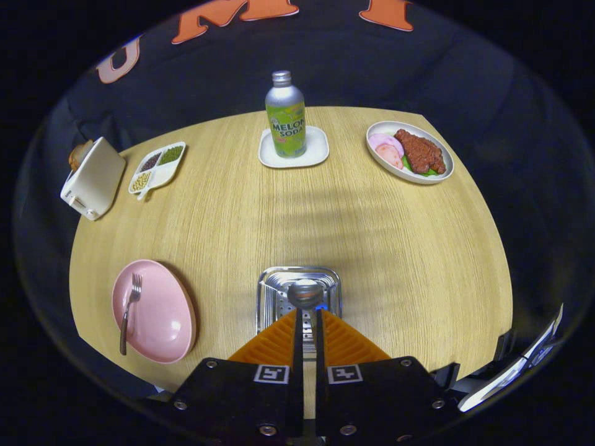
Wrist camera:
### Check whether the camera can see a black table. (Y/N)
N

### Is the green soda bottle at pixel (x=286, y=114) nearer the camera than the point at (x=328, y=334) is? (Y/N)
N

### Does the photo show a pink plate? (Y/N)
Y

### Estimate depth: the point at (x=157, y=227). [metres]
0.335 m

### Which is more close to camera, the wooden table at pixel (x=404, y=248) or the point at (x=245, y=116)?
the wooden table at pixel (x=404, y=248)

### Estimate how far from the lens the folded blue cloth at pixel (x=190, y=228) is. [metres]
not in frame

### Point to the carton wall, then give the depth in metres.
not in view

